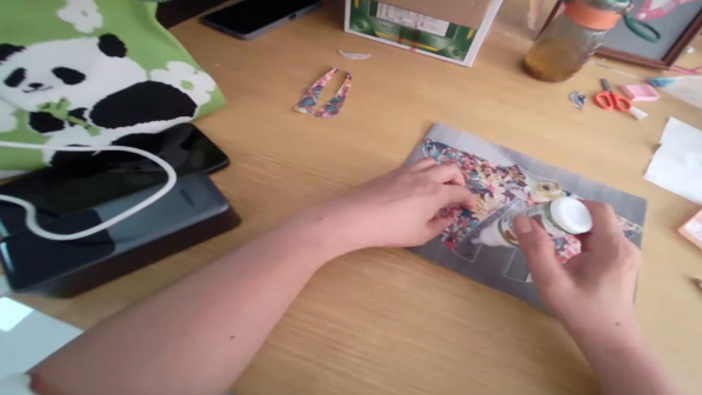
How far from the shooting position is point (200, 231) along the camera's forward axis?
33.6cm

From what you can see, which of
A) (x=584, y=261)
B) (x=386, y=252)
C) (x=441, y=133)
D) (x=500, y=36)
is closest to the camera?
(x=584, y=261)

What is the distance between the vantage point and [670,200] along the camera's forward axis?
0.368 m

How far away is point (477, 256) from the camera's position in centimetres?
32.9

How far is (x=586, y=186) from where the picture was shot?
0.372m

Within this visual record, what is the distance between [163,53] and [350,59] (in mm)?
222

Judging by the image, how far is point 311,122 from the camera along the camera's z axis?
0.404m

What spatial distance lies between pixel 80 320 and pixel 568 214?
0.349 meters

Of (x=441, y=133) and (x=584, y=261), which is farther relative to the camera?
(x=441, y=133)

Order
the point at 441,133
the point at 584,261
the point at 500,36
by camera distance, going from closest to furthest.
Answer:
1. the point at 584,261
2. the point at 441,133
3. the point at 500,36

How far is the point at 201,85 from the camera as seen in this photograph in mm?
352

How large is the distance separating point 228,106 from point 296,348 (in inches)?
12.29

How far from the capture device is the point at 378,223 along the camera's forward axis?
26.4cm

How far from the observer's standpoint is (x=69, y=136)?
1.097 feet

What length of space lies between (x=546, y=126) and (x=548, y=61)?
5.26 inches

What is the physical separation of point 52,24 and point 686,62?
2.717 ft

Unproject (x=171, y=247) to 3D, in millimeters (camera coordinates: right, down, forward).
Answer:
(-140, 49, 333)

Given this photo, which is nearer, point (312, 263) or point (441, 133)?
point (312, 263)

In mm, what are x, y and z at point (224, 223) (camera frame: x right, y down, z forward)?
(-103, 26, 339)

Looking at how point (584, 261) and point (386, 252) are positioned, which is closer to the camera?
point (584, 261)

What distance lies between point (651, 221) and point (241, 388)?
41.2 centimetres

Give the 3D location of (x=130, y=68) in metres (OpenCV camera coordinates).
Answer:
(-0.186, -0.148, 0.329)

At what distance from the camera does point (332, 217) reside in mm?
257
